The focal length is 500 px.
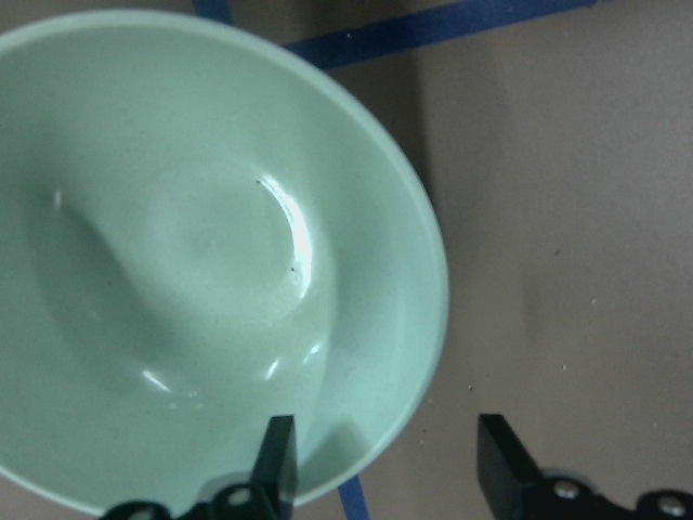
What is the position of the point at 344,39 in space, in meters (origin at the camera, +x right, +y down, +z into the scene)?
(-0.001, -0.067, 0.153)

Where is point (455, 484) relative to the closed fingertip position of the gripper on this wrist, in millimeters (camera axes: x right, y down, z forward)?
(34, 39, 56)

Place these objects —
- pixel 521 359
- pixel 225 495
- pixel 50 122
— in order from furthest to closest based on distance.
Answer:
1. pixel 521 359
2. pixel 50 122
3. pixel 225 495

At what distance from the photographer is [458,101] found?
0.529 ft

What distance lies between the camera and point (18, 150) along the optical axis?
0.133 meters

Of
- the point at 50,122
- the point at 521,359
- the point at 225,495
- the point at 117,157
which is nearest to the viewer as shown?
the point at 225,495

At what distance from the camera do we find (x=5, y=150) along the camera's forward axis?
0.130 metres

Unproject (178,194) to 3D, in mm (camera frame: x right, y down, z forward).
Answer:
(-55, -21, 163)

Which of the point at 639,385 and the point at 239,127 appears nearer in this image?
the point at 239,127

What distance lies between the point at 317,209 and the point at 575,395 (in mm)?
132

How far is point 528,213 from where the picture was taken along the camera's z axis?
17.6 cm

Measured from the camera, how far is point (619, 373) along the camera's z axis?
202mm

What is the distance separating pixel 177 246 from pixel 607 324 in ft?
0.531

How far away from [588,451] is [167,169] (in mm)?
202

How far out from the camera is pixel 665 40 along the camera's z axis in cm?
15.9

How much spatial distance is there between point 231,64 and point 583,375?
0.173m

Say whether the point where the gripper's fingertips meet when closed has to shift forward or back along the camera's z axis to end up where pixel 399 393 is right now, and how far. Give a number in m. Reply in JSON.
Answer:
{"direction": "back", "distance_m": 0.022}

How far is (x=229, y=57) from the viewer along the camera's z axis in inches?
4.49

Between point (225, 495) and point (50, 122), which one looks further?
point (50, 122)

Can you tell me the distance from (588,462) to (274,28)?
0.693 feet

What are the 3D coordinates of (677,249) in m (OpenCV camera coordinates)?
(0.121, -0.004, 0.184)

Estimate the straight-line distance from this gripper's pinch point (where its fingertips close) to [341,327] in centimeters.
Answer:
3.9

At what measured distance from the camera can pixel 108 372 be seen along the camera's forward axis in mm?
160

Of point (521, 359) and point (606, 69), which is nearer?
point (606, 69)

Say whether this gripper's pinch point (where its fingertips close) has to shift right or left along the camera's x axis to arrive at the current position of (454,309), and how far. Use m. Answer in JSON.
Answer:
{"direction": "right", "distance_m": 0.027}

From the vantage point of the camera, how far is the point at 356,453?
0.463 feet

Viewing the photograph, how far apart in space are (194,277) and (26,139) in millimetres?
65
